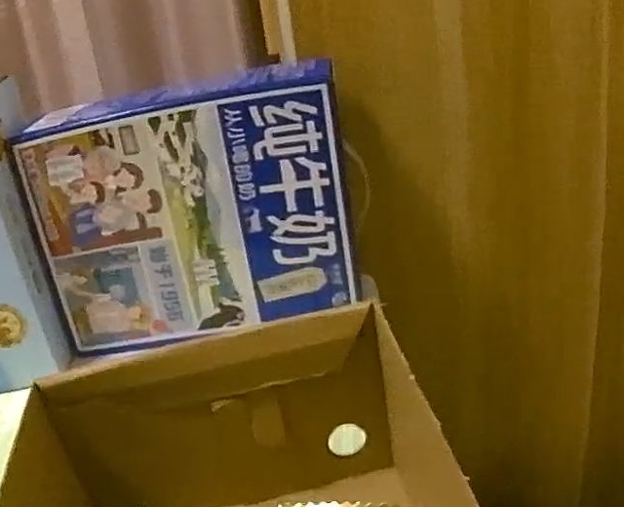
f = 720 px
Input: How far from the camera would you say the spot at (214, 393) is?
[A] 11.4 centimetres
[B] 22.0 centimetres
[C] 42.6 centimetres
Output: [C]
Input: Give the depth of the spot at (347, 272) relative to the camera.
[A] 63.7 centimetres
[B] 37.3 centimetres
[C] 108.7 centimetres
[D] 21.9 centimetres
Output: [A]
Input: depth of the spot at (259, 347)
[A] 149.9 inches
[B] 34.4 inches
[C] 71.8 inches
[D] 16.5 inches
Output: [D]
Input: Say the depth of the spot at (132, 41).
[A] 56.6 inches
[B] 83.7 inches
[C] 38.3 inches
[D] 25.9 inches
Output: [A]
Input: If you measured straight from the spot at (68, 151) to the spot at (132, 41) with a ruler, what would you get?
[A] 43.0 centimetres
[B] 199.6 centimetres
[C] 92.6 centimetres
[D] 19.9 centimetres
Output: [C]
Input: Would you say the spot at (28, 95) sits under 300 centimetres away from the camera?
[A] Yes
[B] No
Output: [A]
